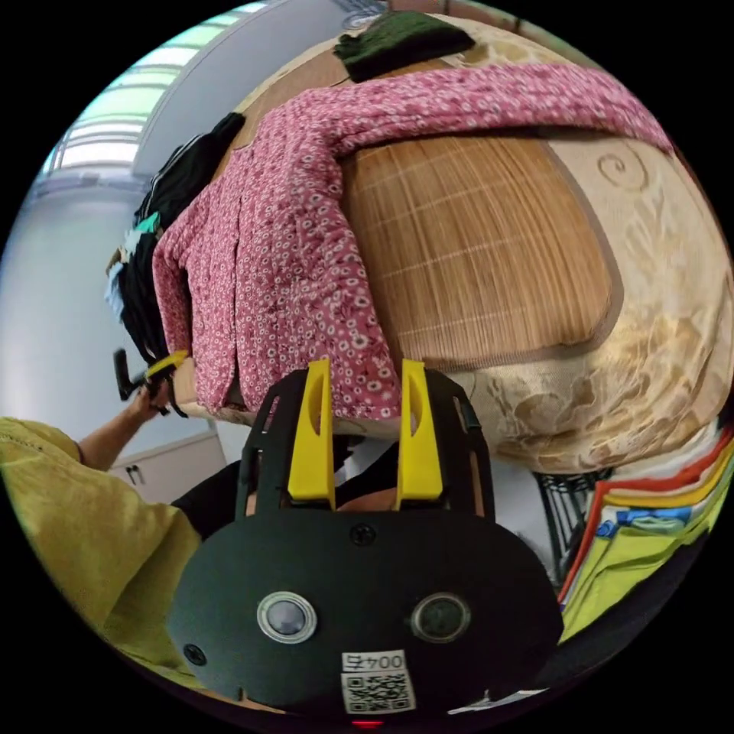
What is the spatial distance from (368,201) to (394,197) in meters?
0.041

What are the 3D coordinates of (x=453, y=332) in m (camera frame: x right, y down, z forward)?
(0.101, -0.049, 0.241)

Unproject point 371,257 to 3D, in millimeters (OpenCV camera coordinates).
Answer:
(5, -161, 272)

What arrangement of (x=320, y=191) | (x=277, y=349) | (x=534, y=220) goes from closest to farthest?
(x=534, y=220) < (x=320, y=191) < (x=277, y=349)

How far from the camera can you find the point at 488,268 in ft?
0.679

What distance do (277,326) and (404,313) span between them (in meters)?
0.222

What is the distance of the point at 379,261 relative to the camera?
269mm

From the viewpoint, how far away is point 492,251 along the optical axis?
20.1 cm

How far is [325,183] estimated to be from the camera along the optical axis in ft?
0.833

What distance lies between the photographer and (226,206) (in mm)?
422

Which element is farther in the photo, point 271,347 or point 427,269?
point 271,347

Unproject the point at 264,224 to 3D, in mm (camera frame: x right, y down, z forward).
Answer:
(-211, -301, 342)

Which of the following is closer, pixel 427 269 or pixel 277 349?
pixel 427 269

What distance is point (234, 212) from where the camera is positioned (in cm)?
39.4

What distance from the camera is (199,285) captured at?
509 millimetres

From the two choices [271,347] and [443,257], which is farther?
[271,347]

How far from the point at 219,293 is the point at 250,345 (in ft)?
0.696

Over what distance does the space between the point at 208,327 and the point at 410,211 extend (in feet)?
1.918

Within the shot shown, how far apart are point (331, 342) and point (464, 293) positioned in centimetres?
16.8

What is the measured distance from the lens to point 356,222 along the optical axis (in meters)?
0.275

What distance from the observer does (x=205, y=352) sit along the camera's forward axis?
525mm

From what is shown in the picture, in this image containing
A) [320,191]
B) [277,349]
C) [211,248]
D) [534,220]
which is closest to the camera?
[534,220]

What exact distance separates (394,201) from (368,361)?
0.763 feet
